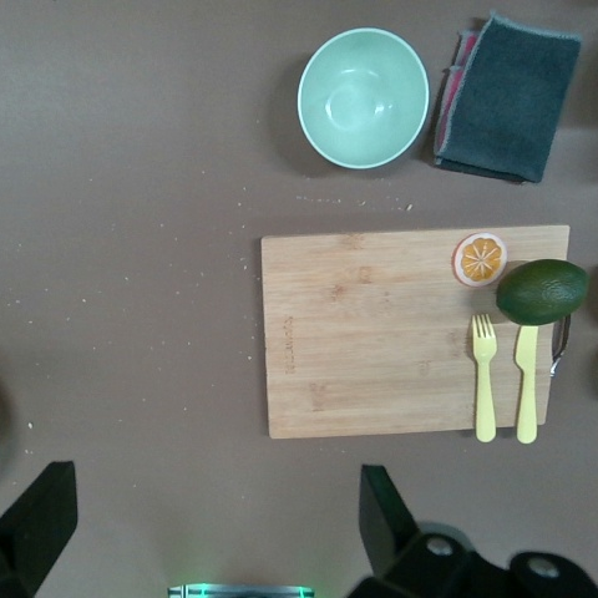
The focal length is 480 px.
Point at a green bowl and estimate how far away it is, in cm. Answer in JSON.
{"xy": [364, 87], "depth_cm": 46.6}
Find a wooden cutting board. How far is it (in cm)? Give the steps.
Pixel: (369, 310)
Edge pixels: (266, 338), (517, 327)
Span in the image = √((517 - 266)² + (338 - 327)²) = 251 px
Actual span ≈ 27.9 cm
Distance = focal length · actual span / span in the image = 480 · 27.9 / 251 = 53.4 cm
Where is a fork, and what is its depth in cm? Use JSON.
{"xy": [485, 345], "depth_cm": 52.6}
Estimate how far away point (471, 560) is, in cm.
10.1
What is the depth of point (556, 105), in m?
0.47
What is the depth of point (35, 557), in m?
0.12
